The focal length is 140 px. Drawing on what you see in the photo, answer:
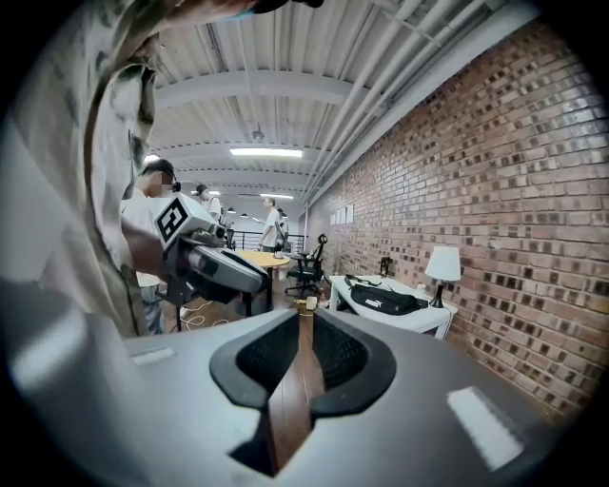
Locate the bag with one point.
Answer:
(383, 301)

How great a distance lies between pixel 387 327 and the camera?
7.2 centimetres

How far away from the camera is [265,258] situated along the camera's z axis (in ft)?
6.10

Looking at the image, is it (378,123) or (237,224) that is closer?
(378,123)

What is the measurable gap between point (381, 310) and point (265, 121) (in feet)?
9.73

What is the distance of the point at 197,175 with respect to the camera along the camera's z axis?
393.7cm

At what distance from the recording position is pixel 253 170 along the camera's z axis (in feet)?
13.80

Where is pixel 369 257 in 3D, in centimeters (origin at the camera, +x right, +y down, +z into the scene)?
(75.3, 21.2, 164.9)

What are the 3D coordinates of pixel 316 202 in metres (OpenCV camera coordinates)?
(0.314, -1.317, 4.906)

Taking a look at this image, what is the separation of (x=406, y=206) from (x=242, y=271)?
4.489 ft

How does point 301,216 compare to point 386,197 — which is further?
point 301,216

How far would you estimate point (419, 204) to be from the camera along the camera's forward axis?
37.62 inches

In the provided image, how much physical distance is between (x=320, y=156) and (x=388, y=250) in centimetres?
209.8

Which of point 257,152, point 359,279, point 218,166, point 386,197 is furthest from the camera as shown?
point 218,166

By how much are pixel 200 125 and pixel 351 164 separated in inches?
114.35

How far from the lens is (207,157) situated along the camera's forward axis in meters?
2.85

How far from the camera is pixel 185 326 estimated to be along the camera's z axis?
1.15 m

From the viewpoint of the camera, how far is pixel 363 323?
0.263ft
